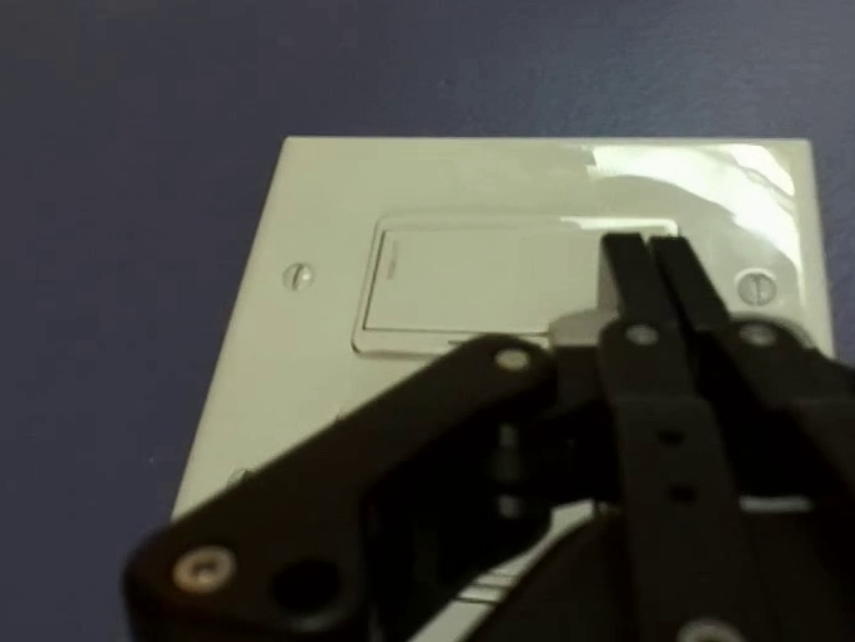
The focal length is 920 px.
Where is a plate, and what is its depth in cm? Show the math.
Position in the image: (428, 177)
Edge pixels: (227, 327), (814, 183)
Size in pixels = sqrt((814 - 227)**2 + (327 - 183)**2) = 604 px
True size ~ 12.9 cm
Distance = focal length * true size / size in pixels = 920 * 12.9 / 604 = 19.6 cm
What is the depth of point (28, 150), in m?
0.243
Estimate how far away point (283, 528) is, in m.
0.090
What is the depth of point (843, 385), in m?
0.114
